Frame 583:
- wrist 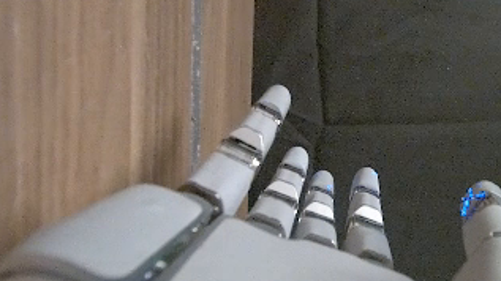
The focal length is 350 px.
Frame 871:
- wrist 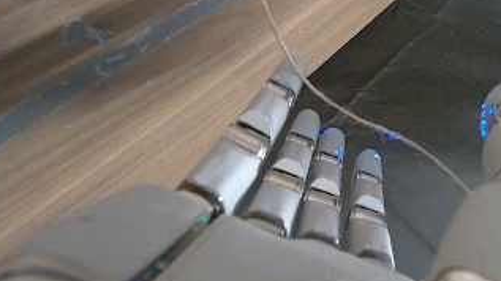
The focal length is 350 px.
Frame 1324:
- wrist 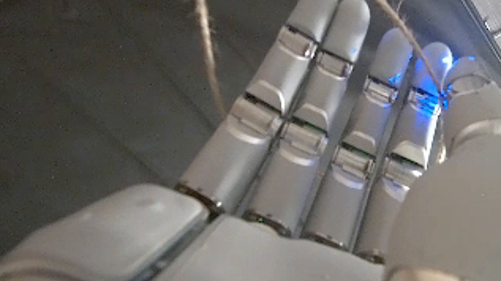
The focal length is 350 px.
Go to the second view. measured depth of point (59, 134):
24.2 centimetres
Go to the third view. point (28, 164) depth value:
41.4 centimetres
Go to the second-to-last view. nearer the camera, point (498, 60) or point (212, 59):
point (212, 59)
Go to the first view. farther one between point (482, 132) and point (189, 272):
point (482, 132)
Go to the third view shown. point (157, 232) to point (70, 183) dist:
38.6 centimetres
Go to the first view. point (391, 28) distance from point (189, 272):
48.7 centimetres
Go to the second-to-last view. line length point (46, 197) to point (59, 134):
5.9 centimetres
